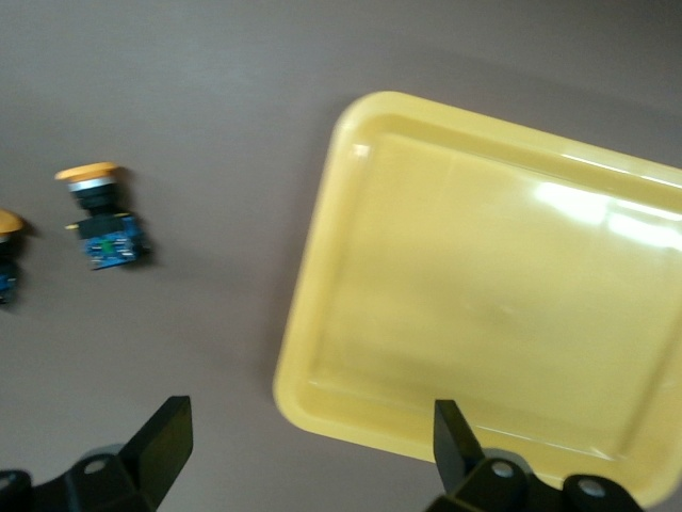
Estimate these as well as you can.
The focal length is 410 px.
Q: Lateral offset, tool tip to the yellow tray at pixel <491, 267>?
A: For the yellow tray at pixel <491, 267>: 13.0 cm to the right.
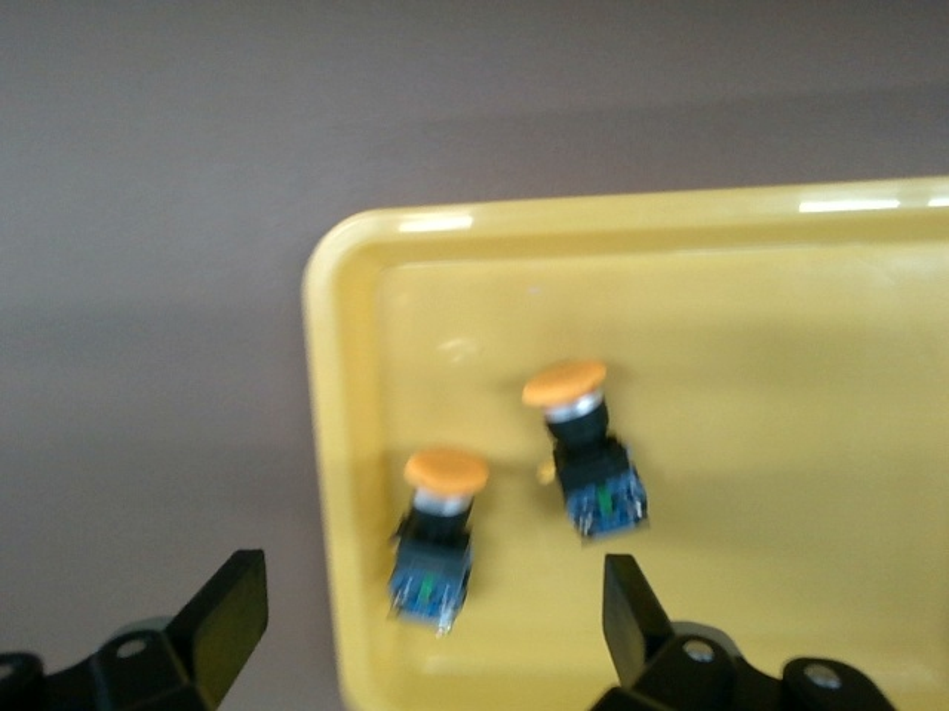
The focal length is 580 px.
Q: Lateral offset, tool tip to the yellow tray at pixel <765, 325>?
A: For the yellow tray at pixel <765, 325>: 14.6 cm to the right.
